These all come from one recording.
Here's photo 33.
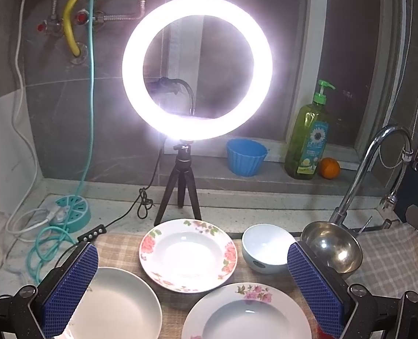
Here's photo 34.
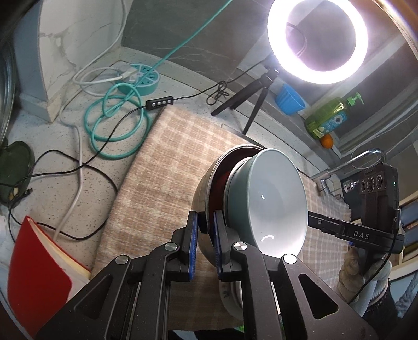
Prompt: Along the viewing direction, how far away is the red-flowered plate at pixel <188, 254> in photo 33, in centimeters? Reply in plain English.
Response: About 41.6 cm.

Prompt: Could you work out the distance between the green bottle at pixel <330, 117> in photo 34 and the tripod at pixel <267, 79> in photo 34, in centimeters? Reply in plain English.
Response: approx 33.7 cm

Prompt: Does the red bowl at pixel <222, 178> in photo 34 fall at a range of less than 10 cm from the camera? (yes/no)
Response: No.

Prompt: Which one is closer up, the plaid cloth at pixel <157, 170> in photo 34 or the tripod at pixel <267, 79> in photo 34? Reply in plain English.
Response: Going with the plaid cloth.

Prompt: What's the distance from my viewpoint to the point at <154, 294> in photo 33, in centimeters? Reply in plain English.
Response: 30.1 cm.

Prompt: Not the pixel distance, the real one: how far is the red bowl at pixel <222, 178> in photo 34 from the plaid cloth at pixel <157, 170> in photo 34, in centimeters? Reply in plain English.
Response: About 14.6 cm apart.

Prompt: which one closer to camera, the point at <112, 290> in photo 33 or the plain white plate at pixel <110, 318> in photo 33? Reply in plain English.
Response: The plain white plate at pixel <110, 318> in photo 33 is nearer.

